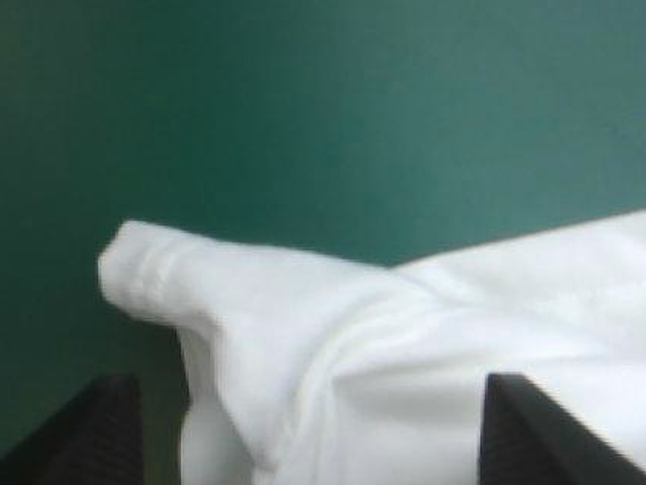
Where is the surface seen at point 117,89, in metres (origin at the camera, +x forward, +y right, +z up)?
(0.177, -0.048, 0.036)

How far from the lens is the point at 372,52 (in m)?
0.173

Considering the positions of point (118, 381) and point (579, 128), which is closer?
point (118, 381)

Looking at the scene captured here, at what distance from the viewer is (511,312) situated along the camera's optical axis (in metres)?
0.160

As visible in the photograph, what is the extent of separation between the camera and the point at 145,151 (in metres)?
0.176

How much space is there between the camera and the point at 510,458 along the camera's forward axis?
0.105m

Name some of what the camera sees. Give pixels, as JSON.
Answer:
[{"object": "T-shirt", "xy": [559, 359]}]

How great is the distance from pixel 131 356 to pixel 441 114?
0.090 metres

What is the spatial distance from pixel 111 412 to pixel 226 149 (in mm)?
85

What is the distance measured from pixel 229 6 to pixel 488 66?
6.1 cm

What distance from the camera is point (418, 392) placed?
0.150 m

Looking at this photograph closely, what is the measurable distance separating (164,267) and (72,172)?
0.041m

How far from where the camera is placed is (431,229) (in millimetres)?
170

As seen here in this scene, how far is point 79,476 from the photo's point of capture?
0.092 metres

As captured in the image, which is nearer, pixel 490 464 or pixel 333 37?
pixel 490 464

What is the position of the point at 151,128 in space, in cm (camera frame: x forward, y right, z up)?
(17.6, -4.0, 2.7)

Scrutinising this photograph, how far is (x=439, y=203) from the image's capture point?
171 millimetres

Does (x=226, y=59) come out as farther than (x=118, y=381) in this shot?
Yes
